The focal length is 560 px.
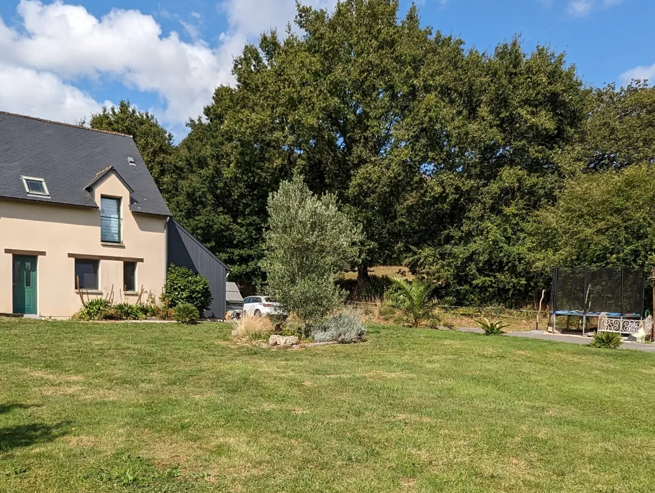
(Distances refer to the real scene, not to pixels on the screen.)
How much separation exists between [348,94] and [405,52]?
376 centimetres

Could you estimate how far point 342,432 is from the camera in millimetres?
6584

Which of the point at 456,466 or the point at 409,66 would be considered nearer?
the point at 456,466

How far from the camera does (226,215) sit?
1399 inches

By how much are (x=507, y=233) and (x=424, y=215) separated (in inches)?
181

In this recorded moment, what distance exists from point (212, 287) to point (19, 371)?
52.8 ft

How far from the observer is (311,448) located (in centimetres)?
595

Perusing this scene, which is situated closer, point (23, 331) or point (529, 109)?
point (23, 331)

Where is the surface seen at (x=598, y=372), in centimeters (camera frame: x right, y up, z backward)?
(548, -261, -1149)

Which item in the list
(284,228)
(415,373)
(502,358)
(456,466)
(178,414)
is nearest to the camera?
(456,466)

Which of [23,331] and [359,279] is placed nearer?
[23,331]

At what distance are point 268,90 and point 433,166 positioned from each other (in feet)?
33.2

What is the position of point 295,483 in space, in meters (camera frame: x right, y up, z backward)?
(-0.29, -2.21, -4.94)

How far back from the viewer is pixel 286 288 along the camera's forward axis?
49.8 feet

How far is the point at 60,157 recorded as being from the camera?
79.5 ft

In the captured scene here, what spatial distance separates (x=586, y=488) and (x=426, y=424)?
2.18 meters

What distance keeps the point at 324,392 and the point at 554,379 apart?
4559mm

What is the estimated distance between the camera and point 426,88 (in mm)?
32379

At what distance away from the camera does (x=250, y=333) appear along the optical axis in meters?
14.8

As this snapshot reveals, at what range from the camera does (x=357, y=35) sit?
33.8 meters

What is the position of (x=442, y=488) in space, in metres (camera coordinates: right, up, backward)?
(1.07, -2.26, -5.01)

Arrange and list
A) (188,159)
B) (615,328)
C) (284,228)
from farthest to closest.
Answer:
1. (188,159)
2. (615,328)
3. (284,228)

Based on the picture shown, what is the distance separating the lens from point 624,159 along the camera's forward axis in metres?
35.1
